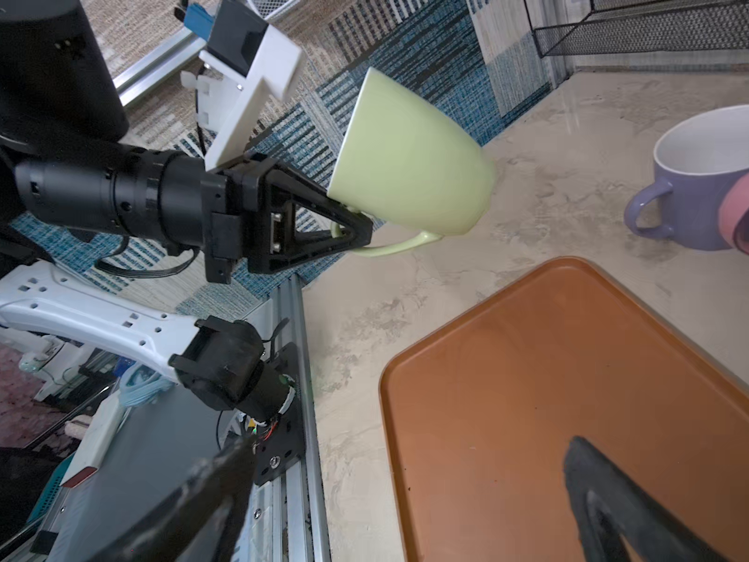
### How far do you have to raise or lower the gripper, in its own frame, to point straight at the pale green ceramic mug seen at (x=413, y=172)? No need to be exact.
Shift 5 centimeters up.

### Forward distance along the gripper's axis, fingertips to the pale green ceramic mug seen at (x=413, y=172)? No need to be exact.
14 centimeters forward.

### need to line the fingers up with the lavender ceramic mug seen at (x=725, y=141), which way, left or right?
Right, that's it.

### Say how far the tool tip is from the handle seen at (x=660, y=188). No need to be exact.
approx 31 centimeters

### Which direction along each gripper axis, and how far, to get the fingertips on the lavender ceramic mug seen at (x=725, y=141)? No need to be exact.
It's 29 centimeters right, 6 centimeters up and 24 centimeters forward in the gripper's frame.

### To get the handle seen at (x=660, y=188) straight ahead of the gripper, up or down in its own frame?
To aim directly at the handle seen at (x=660, y=188), the end effector must shift, in its own frame, up.

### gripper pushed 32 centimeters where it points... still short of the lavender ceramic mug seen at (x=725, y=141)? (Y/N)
N.

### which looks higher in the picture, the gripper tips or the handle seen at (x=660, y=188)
The handle seen at (x=660, y=188) is higher in the picture.

